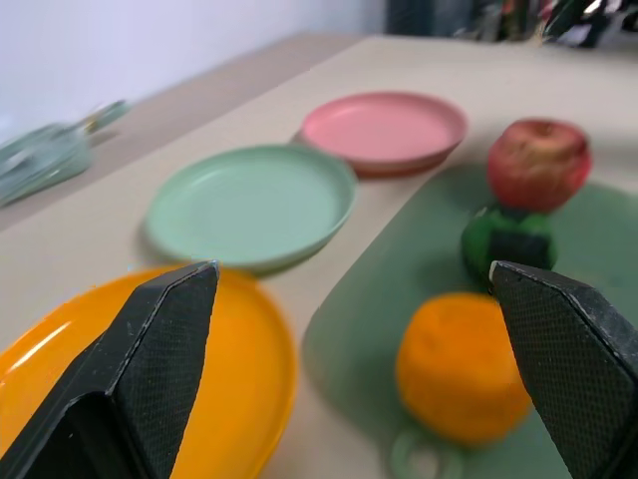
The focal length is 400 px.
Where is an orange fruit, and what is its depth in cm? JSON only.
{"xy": [460, 383], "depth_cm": 17.0}
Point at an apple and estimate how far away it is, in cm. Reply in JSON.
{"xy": [539, 162], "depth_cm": 29.7}
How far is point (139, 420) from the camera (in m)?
0.061
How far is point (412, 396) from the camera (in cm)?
18.7
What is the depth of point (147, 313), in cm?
6.8
